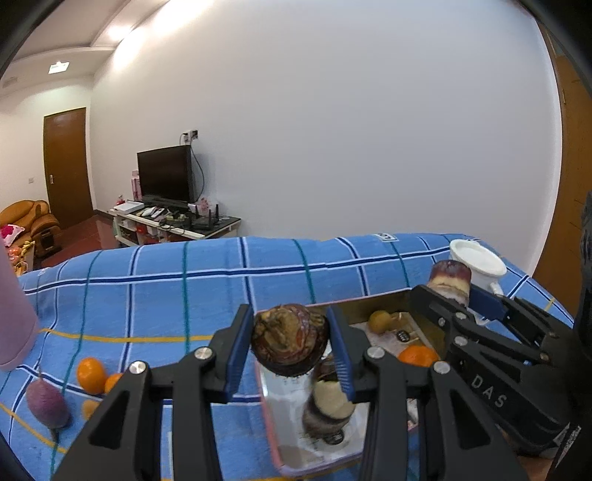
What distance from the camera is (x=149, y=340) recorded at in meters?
0.209

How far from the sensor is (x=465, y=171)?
848 mm

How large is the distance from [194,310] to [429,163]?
1.200 meters

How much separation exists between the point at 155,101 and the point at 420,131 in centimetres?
218.1

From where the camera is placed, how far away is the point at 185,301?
0.812ft

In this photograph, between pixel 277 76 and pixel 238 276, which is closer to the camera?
pixel 238 276

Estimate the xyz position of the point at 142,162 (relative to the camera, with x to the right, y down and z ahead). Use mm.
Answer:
(-1353, -831, 1639)

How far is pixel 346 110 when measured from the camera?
101.0 cm

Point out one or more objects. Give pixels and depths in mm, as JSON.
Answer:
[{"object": "dark round fruit", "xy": [291, 339], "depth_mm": 100}]

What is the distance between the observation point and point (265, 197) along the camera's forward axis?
1.432 metres

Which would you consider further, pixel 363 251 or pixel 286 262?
pixel 363 251

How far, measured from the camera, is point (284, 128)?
3.921ft

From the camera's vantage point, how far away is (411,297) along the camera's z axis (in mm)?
141

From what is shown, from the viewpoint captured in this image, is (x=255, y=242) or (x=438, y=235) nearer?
(x=255, y=242)

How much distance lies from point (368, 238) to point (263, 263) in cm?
17.2

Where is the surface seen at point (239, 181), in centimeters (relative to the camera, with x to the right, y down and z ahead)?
(-33.8, -49.3, 146.5)

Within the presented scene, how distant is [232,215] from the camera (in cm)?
160.6

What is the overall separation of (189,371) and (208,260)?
0.228m
